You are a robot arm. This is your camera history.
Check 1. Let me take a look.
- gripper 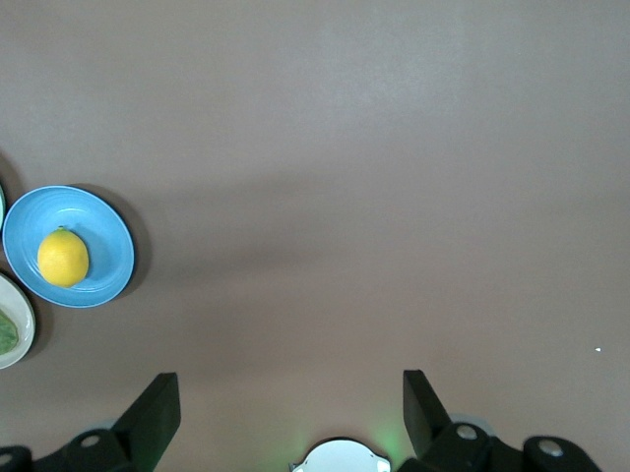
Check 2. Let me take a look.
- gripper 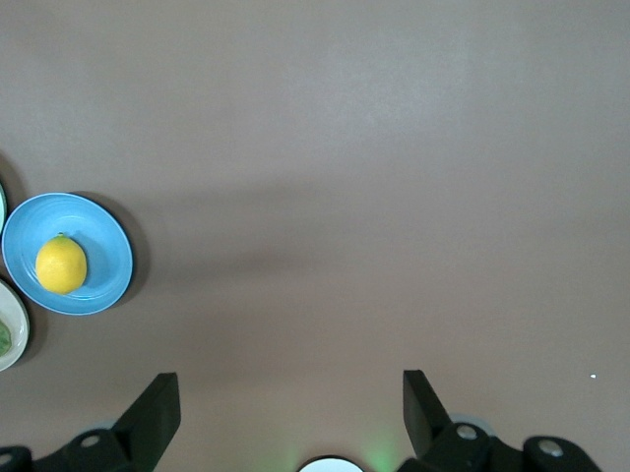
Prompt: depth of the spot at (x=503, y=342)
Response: 25.4 inches

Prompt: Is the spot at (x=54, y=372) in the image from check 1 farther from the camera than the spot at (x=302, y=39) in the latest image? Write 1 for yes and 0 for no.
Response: 1

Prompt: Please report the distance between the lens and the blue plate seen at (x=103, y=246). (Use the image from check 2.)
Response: 23.4 inches

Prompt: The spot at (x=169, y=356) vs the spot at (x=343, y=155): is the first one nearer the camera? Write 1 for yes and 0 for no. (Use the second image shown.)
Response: 0

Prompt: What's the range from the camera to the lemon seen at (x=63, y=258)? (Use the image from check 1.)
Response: 21.7 inches

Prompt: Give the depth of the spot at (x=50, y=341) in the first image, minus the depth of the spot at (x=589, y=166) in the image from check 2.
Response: 3.4 inches

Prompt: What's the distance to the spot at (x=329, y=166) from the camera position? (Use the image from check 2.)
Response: 22.5 inches

